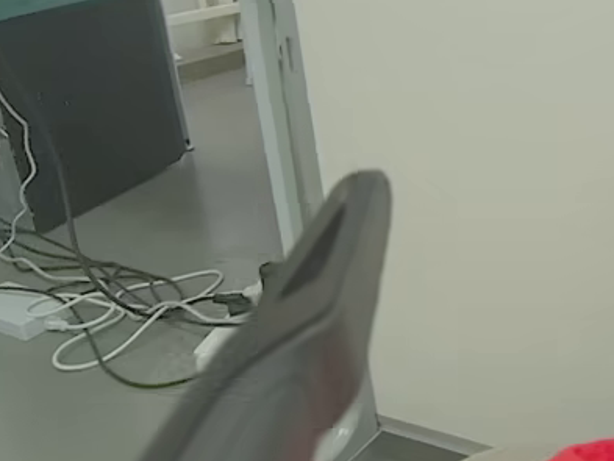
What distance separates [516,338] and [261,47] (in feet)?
1.509

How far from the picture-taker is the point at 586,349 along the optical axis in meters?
0.675

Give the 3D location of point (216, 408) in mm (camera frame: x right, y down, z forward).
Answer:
(-7, 16, 77)

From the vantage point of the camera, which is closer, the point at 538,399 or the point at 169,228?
the point at 538,399

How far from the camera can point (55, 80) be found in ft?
5.894

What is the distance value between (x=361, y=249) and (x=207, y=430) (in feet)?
0.090

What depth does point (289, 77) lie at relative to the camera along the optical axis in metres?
0.796

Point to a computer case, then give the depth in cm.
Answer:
(58, 103), 181.2 cm

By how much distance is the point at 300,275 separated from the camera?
0.091m

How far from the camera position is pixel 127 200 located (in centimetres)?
201.2

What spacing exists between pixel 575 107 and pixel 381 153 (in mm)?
215

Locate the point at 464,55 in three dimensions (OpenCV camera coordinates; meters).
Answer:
(0.130, -0.149, 0.643)

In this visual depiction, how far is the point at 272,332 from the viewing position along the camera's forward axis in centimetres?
8.3

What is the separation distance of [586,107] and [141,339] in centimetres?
94.6

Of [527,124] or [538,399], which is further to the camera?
[538,399]

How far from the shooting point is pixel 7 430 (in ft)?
4.041

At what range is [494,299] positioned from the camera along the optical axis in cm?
72.6
